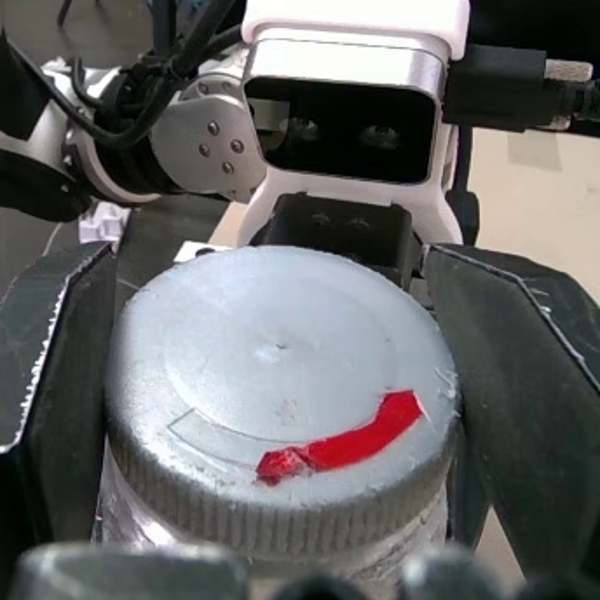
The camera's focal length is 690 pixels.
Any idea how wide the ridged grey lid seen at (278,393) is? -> 4.1 centimeters
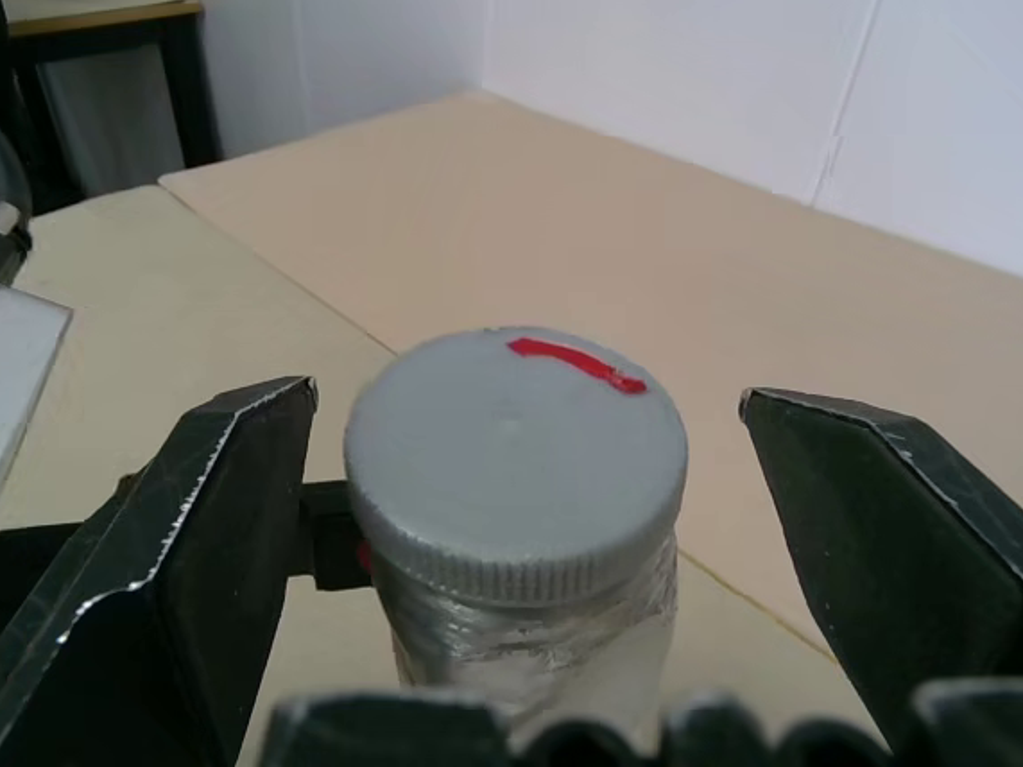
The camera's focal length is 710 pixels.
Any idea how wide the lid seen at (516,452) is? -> 4.2 centimeters
